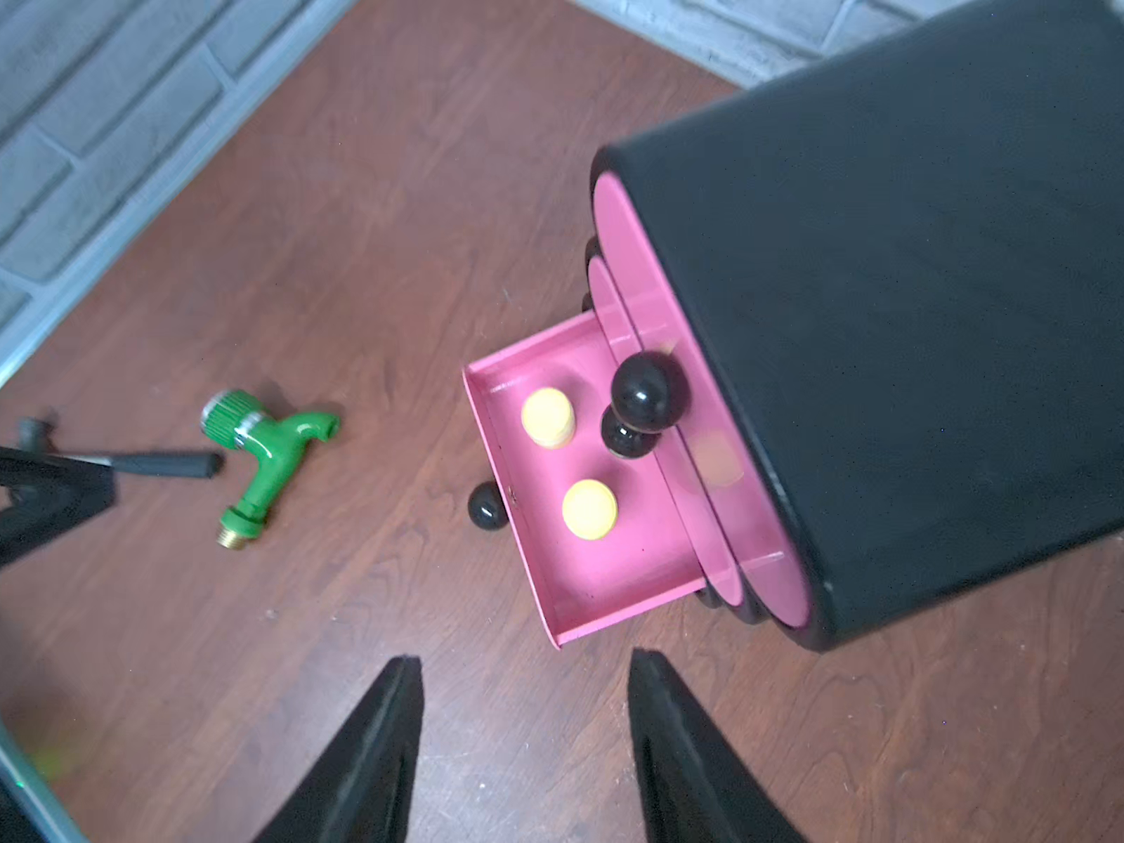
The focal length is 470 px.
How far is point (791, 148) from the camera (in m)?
0.170
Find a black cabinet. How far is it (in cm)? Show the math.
Pixel: (937, 293)
Opposite edges: (770, 81), (967, 589)
Size in pixels = √((967 − 770)² + (589 − 81)²) = 545 px
Actual size ≈ 17.2 cm
Depth = focal length × actual size ÷ size in pixels = 470 × 17.2 ÷ 545 = 14.8 cm
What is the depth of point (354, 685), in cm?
30.9
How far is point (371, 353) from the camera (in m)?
0.361
